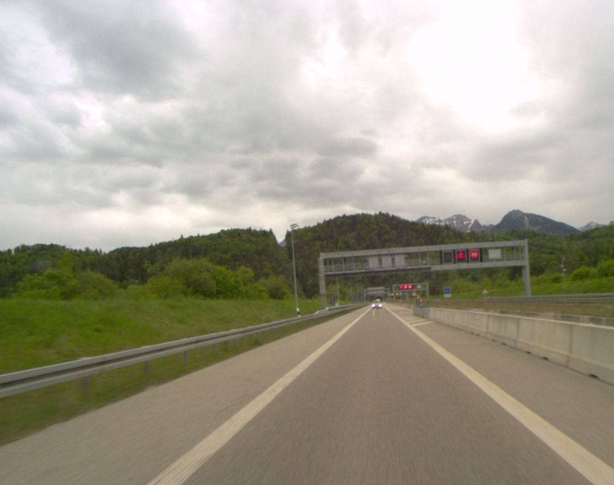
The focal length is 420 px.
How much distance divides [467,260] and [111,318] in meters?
50.6

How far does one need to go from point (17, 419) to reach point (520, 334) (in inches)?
442

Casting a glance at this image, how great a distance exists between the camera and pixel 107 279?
96.9 ft

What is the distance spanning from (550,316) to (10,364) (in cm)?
1682

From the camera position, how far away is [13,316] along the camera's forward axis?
15.2 m

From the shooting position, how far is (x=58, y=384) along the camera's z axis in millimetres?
7072

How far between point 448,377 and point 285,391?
333 centimetres

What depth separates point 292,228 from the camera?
50.0m

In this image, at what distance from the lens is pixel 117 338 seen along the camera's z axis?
55.3 feet

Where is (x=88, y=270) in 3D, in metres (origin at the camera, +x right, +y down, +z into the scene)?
(-13.00, 1.90, 28.50)

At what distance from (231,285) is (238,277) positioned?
5.60 meters

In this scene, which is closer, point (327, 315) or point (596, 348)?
point (596, 348)

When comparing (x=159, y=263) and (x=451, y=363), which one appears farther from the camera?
(x=159, y=263)

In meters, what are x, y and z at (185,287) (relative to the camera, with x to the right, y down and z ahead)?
(-10.90, 4.35, 41.81)

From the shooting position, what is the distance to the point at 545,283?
68648 millimetres

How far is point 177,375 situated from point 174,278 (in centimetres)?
3420

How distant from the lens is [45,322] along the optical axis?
620 inches

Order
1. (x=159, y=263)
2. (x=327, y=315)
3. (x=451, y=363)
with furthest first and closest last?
(x=159, y=263)
(x=327, y=315)
(x=451, y=363)

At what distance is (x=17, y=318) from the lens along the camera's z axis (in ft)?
48.3

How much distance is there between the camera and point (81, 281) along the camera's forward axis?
93.8ft

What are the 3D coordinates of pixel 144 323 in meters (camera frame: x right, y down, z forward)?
(-7.10, 3.75, 20.20)

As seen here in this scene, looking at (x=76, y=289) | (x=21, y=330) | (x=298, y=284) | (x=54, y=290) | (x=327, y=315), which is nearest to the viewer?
(x=21, y=330)

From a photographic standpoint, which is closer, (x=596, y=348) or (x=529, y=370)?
(x=596, y=348)
